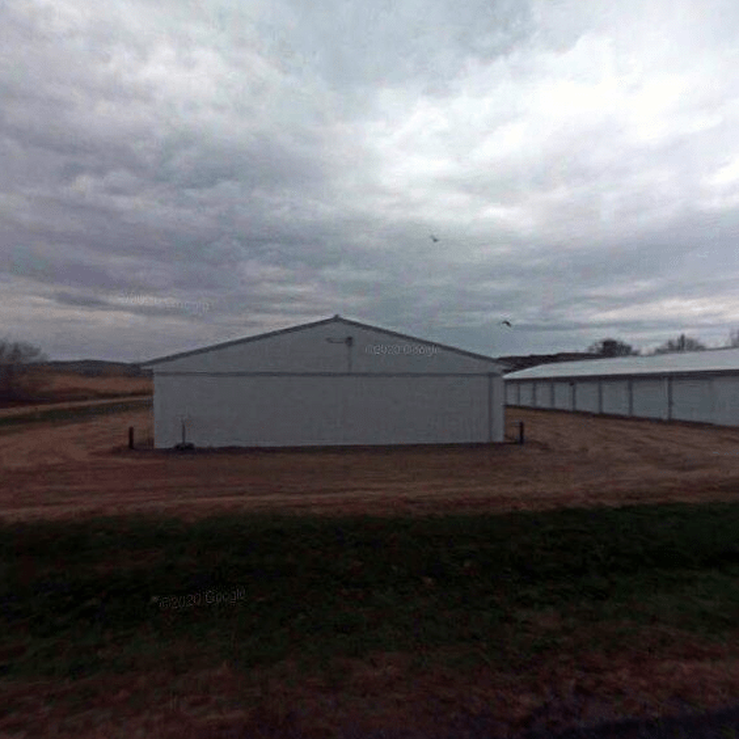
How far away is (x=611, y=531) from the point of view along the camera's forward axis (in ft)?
24.2

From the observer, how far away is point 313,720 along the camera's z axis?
10.6ft

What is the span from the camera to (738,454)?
16.2 meters

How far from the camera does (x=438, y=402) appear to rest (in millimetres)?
20541

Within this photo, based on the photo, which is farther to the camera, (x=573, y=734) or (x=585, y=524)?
(x=585, y=524)

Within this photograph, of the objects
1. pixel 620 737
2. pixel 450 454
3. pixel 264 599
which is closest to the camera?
pixel 620 737

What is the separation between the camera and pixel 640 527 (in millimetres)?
7572

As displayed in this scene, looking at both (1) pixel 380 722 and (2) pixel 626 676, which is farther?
(2) pixel 626 676

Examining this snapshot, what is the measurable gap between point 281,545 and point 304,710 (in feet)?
11.6

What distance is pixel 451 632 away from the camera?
4661 millimetres

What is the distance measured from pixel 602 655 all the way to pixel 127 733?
3.64 meters

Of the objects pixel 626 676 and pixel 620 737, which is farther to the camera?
pixel 626 676

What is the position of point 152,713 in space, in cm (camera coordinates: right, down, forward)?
(-149, 237, 336)

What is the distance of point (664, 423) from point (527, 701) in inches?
1143

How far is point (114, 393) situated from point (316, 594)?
222 feet

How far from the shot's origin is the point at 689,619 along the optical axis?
16.1ft

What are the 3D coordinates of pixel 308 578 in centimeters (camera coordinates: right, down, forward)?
(-73, 250, 593)

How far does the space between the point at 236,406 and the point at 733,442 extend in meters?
19.4

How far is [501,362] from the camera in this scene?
67.2 feet

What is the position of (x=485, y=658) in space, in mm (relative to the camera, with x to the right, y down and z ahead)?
(968, 2420, 4141)

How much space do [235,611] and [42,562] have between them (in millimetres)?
3101

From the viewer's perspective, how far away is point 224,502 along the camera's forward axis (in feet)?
29.2

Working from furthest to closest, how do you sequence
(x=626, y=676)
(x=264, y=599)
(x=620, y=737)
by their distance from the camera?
(x=264, y=599) > (x=626, y=676) > (x=620, y=737)
